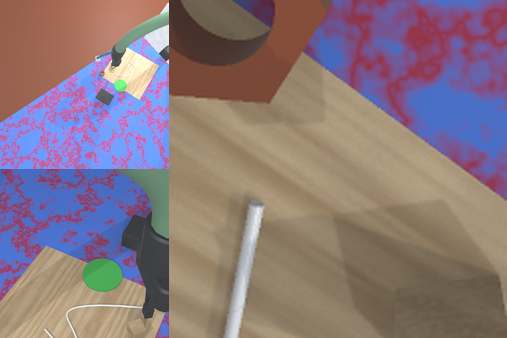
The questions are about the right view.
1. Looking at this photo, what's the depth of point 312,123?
18.3cm from the camera.
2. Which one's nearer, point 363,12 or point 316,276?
Point 363,12, by the look of it.
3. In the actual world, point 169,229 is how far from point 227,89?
approx 5.4cm
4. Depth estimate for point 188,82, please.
I'd estimate 16.0cm.
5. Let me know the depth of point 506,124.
17.9cm.
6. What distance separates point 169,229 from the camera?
It's roughly 19.8cm from the lens.
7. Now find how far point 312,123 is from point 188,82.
That's roughly 3.4cm.
